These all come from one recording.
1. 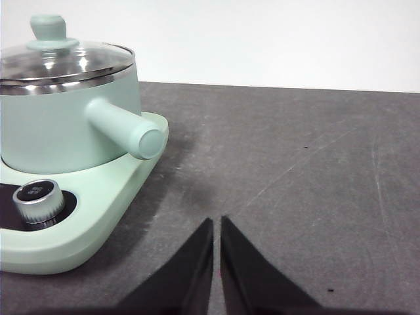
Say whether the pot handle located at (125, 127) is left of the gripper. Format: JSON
{"estimate": true}
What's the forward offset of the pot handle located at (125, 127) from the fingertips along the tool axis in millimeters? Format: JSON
{"estimate_mm": 120}
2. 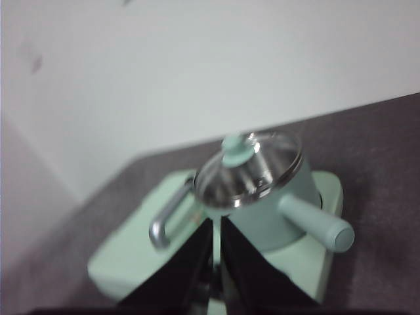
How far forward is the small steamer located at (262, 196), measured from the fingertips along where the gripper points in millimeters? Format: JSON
{"estimate_mm": 189}
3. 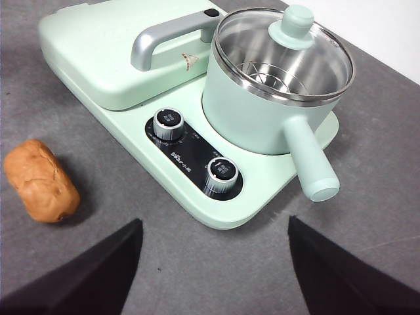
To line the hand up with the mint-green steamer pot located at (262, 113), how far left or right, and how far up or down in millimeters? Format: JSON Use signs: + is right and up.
{"right_mm": 47, "up_mm": 4}
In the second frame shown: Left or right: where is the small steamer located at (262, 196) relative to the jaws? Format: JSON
{"estimate": "right"}
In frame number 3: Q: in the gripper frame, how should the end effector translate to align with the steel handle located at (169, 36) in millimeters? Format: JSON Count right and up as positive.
{"right_mm": -52, "up_mm": 77}
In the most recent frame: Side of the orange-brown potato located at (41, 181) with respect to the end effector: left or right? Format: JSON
{"estimate": "left"}
